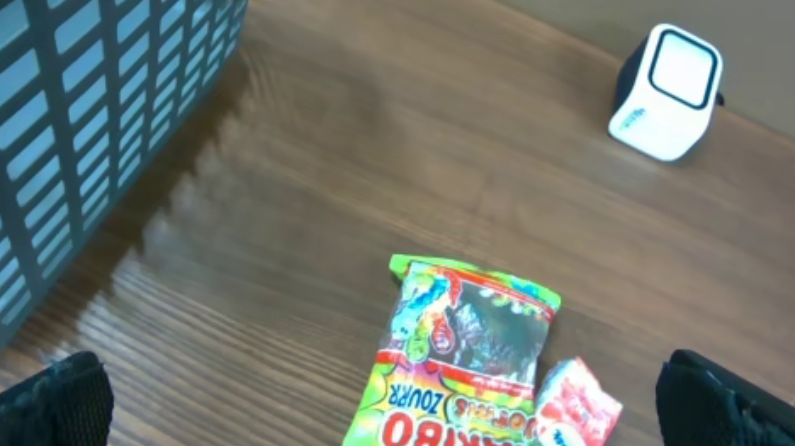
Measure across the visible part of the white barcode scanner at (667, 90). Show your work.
Actual span ≈ 13.9 cm
Edges: (639, 148), (695, 35)
Span in pixels = √((695 − 639)² + (148 − 35)²) = 126 px
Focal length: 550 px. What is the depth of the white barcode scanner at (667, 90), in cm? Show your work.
Distance from the camera = focal length × actual span ÷ span in pixels = 550 × 13.9 ÷ 126 = 60.7 cm
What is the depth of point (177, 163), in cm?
43.8
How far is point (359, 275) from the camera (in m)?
0.430
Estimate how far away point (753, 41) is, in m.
0.639
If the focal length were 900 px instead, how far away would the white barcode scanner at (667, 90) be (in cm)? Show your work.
Distance from the camera = focal length × actual span ÷ span in pixels = 900 × 13.9 ÷ 126 = 99.3 cm
